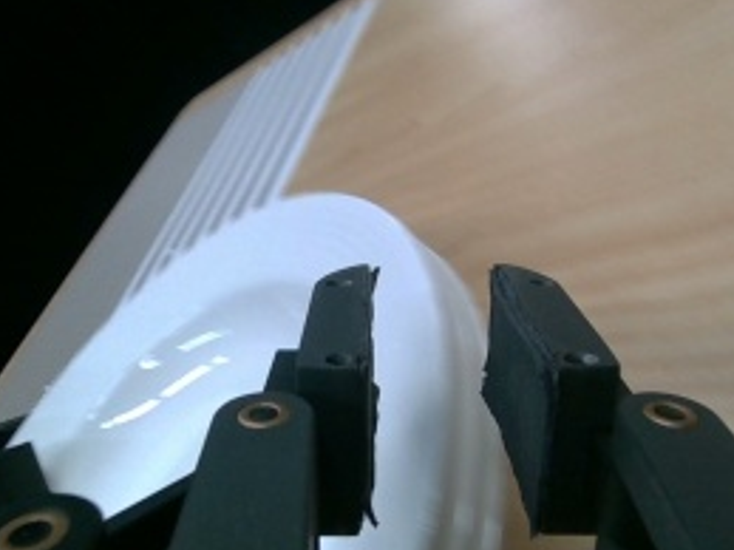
more remote of the point at (x=58, y=344) and the point at (x=160, y=472)	the point at (x=58, y=344)
lens-to-point at (x=500, y=191) distance	25.6 cm
farther target (the point at (x=332, y=134), the point at (x=667, y=205))	the point at (x=332, y=134)
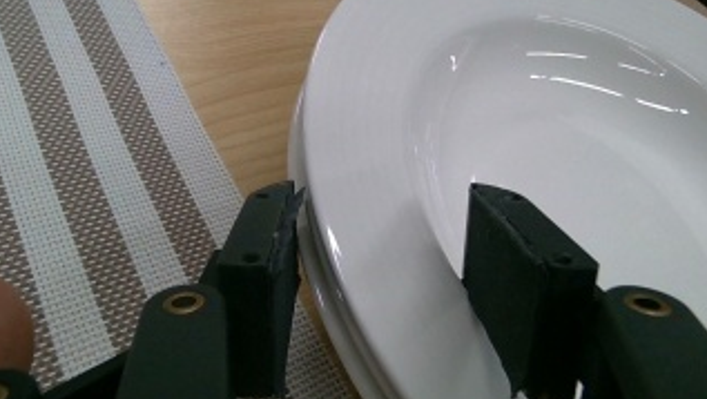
more remote of the point at (x=132, y=270) and the point at (x=612, y=337)	the point at (x=132, y=270)
lens-to-point at (x=10, y=273) distance	11.7 cm
farther target (the point at (x=589, y=186), the point at (x=502, y=315))	the point at (x=589, y=186)
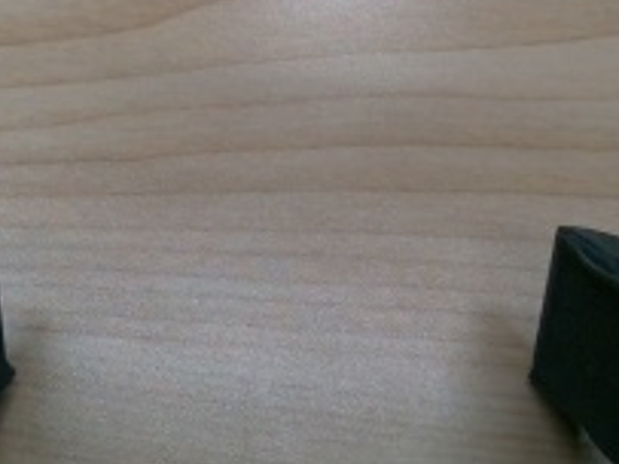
more remote of the point at (x=501, y=377) and the point at (x=590, y=108)	the point at (x=590, y=108)
lens-to-point at (x=458, y=431) distance	10.3 cm
farther target (the point at (x=461, y=358), the point at (x=208, y=62))	the point at (x=208, y=62)
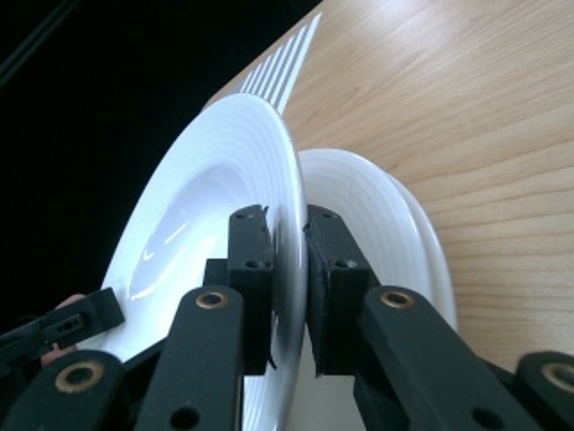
more remote of the point at (x=569, y=345) and the point at (x=49, y=345)	the point at (x=49, y=345)
lens-to-point at (x=121, y=148) distance	122.0 cm
farther target (the point at (x=130, y=94), the point at (x=431, y=117))	the point at (x=130, y=94)
